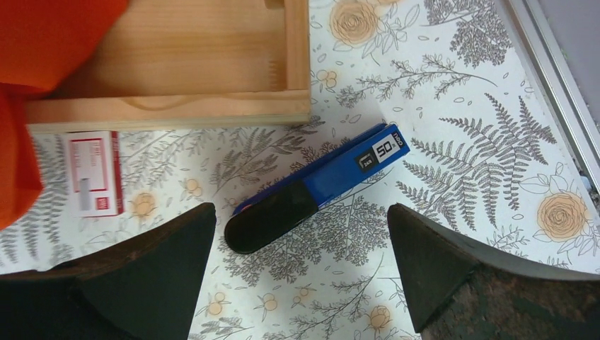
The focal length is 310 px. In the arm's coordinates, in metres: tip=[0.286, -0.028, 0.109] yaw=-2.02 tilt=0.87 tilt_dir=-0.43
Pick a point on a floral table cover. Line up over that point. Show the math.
Floral table cover: pixel (417, 67)
Spot straight below the gripper: (304, 200)
Error right in the image: about 0.094 m
Error up in the image: about 0.105 m
Image right, in the arm's axes = (cos(yaw), sin(yaw)) = (cos(-2.02), sin(-2.02)) = (-0.434, -0.901)
Image up, in the arm's axes = (-sin(yaw), cos(yaw)) = (0.901, -0.434)
Move = error right * image right + error up * image up = 0.094 * (-0.434, -0.901) + 0.105 * (0.901, -0.434) = (0.054, -0.130) m
Goal = tip + move = (0.286, -0.028) + (0.054, -0.130) = (0.340, -0.158) m
Length of the move = sqrt(0.054^2 + (-0.130)^2) = 0.141 m
Lined up before moving (within 0.02 m)? 0.141 >= 0.02, so no
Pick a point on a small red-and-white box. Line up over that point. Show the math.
Small red-and-white box: pixel (90, 146)
Spot straight below the gripper: (304, 200)
Error right in the image: about -0.178 m
Error up in the image: about 0.041 m
Image right, in the arm's axes = (cos(yaw), sin(yaw)) = (cos(-2.02), sin(-2.02)) = (-0.434, -0.901)
Image up, in the arm's axes = (-sin(yaw), cos(yaw)) = (0.901, -0.434)
Move = error right * image right + error up * image up = -0.178 * (-0.434, -0.901) + 0.041 * (0.901, -0.434) = (0.114, 0.143) m
Goal = tip + move = (0.286, -0.028) + (0.114, 0.143) = (0.400, 0.115) m
Length of the move = sqrt(0.114^2 + 0.143^2) = 0.183 m
Lined up before moving (within 0.02 m)? 0.183 >= 0.02, so no
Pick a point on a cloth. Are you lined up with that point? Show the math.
Cloth: pixel (53, 31)
Spot straight below the gripper: (304, 200)
Error right in the image: about -0.158 m
Error up in the image: about 0.108 m
Image right, in the arm's axes = (cos(yaw), sin(yaw)) = (cos(-2.02), sin(-2.02)) = (-0.434, -0.901)
Image up, in the arm's axes = (-sin(yaw), cos(yaw)) = (0.901, -0.434)
Move = error right * image right + error up * image up = -0.158 * (-0.434, -0.901) + 0.108 * (0.901, -0.434) = (0.166, 0.095) m
Goal = tip + move = (0.286, -0.028) + (0.166, 0.095) = (0.452, 0.067) m
Length of the move = sqrt(0.166^2 + 0.095^2) = 0.191 m
Lined up (within 0.02 m)? 0.191 >= 0.02, so no
